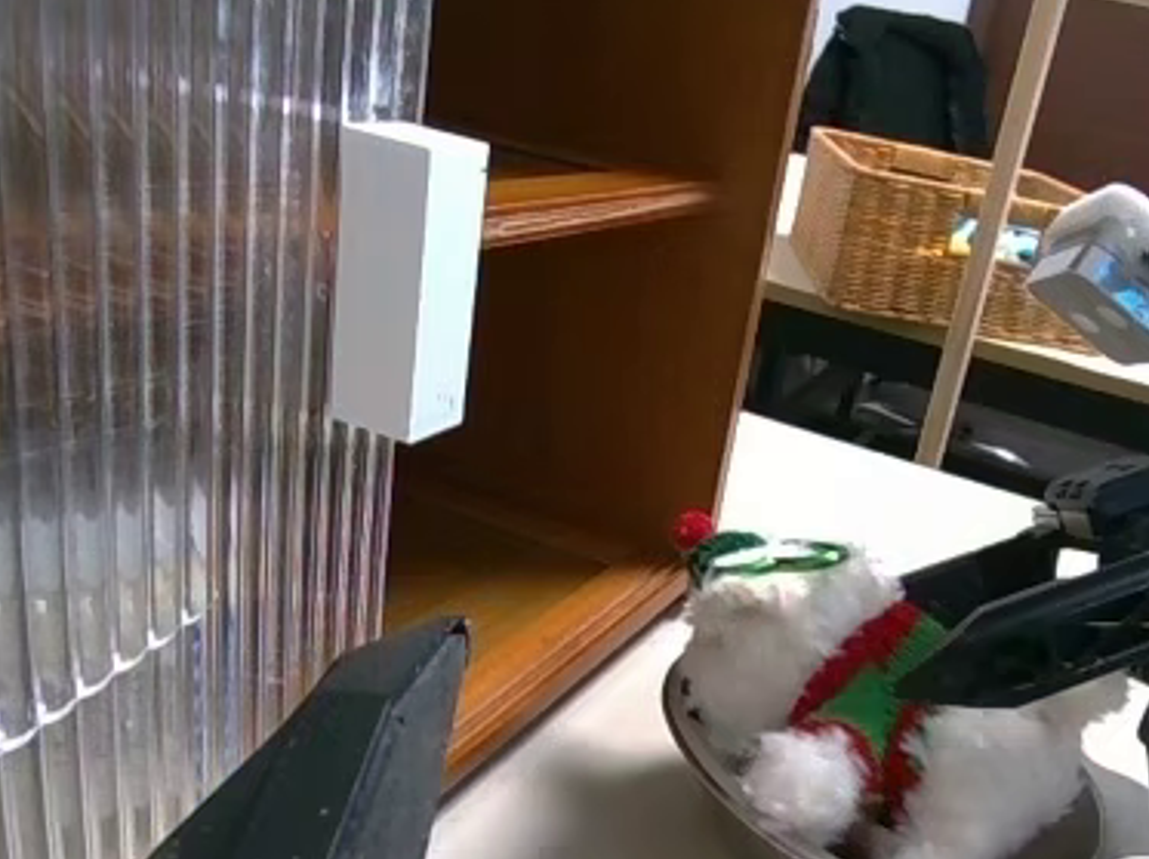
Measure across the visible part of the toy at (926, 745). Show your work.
Real size ≈ 11.8 cm
Edges: (692, 629), (1061, 813)
Size in pixels = √((1061 − 692)² + (813 − 629)²) = 412 px
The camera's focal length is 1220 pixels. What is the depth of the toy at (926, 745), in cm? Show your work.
Depth = focal length × real size ÷ size in pixels = 1220 × 11.8 ÷ 412 = 34.9 cm
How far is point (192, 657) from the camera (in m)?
0.21
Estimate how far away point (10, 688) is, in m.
0.18
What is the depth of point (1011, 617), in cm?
32.3
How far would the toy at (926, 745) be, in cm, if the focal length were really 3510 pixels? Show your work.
Depth = focal length × real size ÷ size in pixels = 3510 × 11.8 ÷ 412 = 100.5 cm
